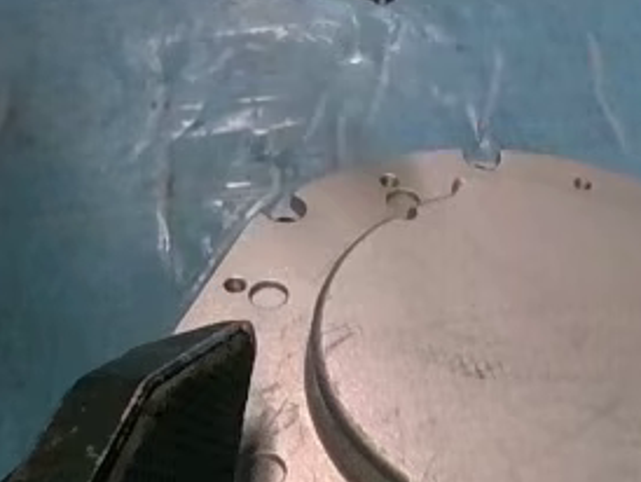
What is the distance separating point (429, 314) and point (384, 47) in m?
0.15

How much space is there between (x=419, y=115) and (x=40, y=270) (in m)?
0.09

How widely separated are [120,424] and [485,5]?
207 millimetres

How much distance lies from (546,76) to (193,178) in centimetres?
9.3

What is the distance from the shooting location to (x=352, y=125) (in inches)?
8.68

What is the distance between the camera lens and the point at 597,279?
0.10 meters

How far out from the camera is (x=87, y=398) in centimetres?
7.9

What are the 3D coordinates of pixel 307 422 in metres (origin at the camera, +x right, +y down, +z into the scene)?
(-0.001, 0.020, 0.104)

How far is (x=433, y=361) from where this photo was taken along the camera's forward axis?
9.9cm

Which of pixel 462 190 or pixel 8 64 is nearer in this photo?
pixel 462 190

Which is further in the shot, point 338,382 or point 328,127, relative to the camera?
point 328,127

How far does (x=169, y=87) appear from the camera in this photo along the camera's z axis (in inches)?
9.13

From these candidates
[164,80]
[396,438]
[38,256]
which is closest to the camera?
[396,438]

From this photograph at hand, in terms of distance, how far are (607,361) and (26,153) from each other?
0.16 meters

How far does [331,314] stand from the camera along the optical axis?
10.5 cm

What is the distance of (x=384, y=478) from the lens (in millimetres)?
92

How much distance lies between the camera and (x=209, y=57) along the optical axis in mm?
240

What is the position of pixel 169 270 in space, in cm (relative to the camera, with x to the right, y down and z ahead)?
(-2.9, 0.6, 19.0)

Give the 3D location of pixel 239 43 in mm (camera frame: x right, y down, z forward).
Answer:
(-20, -51, 245)

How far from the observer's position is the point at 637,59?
23.6cm

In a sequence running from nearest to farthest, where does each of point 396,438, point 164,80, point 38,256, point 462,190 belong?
point 396,438 < point 462,190 < point 38,256 < point 164,80

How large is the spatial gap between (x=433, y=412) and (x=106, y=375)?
0.106ft
